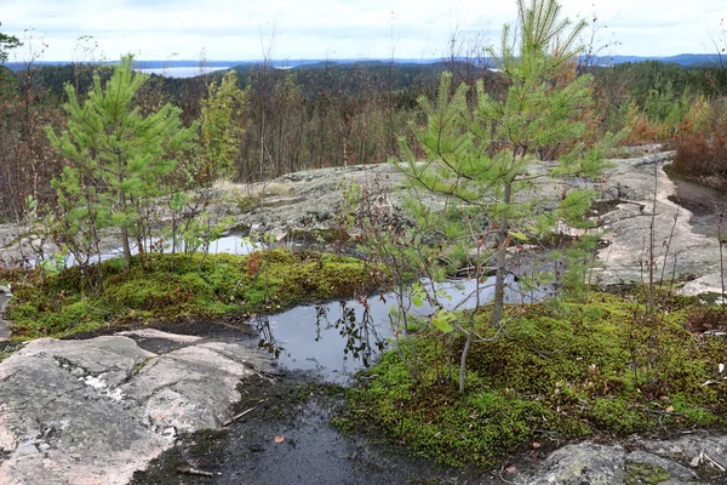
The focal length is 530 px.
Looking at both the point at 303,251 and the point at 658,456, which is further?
the point at 303,251

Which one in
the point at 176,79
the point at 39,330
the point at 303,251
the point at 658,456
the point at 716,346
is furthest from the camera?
the point at 176,79

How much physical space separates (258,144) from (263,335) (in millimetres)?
12130

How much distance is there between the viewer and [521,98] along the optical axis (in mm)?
3383

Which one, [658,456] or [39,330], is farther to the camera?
[39,330]

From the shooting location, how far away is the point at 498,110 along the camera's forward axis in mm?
3584

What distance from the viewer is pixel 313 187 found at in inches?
376

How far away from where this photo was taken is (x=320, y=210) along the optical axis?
800 cm

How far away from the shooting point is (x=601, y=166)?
11.7 feet

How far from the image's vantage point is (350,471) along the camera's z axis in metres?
2.91

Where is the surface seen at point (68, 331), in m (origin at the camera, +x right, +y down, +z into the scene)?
(-2.59, 0.78, 4.66)

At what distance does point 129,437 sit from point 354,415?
1.34 m

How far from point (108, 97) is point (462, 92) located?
3.33 m

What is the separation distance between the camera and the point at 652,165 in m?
9.93

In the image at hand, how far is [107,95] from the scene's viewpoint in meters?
4.80

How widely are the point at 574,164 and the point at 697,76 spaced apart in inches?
1153

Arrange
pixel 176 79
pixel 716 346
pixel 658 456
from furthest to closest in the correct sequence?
pixel 176 79 → pixel 716 346 → pixel 658 456

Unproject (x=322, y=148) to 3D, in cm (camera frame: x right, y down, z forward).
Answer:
(-124, -287, 1619)

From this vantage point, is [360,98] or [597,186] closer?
[597,186]

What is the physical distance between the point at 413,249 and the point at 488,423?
51.2 inches

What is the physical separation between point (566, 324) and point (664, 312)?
0.80 meters

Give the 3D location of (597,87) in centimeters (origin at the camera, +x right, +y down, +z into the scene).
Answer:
(626, -413, 1417)

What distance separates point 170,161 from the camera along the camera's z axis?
527cm
